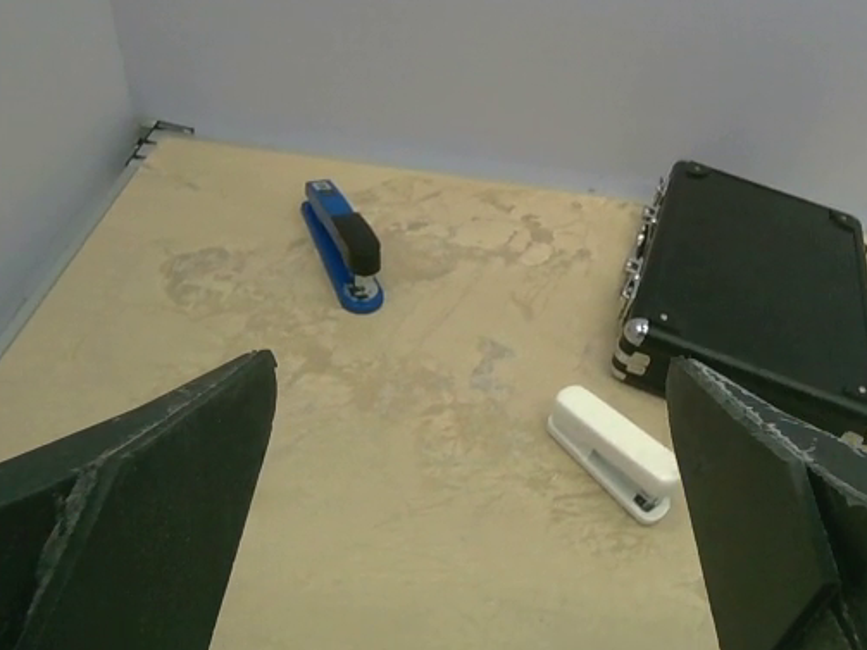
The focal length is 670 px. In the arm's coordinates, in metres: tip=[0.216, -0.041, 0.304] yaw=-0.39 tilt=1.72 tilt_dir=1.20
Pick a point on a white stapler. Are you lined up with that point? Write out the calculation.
White stapler: pixel (619, 454)
Spot straight below the gripper: below the image
Offset right in the image ~ 0.125 m
Offset up in the image ~ 0.162 m
Image right, in the arm's axes = (cos(yaw), sin(yaw)) = (cos(-0.39), sin(-0.39)) = (0.925, -0.380)
Image up, in the arm's axes = (-sin(yaw), cos(yaw)) = (0.380, 0.925)
Move = offset right * image right + offset up * image up = 0.125 * (0.925, -0.380) + 0.162 * (0.380, 0.925) = (0.177, 0.102) m
New position = tip + move = (0.216, -0.041) + (0.177, 0.102) = (0.393, 0.061) m
Distance to move = sqrt(0.177**2 + 0.102**2) = 0.204 m
Lined up (within 0.02 m)? 0.204 >= 0.02, so no
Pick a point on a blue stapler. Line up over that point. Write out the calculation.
Blue stapler: pixel (347, 243)
Spot straight below the gripper: below the image
Offset right in the image ~ -0.082 m
Offset up in the image ~ 0.322 m
Image right, in the arm's axes = (cos(yaw), sin(yaw)) = (cos(-0.39), sin(-0.39)) = (0.925, -0.380)
Image up, in the arm's axes = (-sin(yaw), cos(yaw)) = (0.380, 0.925)
Move = offset right * image right + offset up * image up = -0.082 * (0.925, -0.380) + 0.322 * (0.380, 0.925) = (0.047, 0.329) m
New position = tip + move = (0.216, -0.041) + (0.047, 0.329) = (0.263, 0.288) m
Distance to move = sqrt(0.047**2 + 0.329**2) = 0.332 m
Lined up already (within 0.02 m)? 0.332 >= 0.02, so no
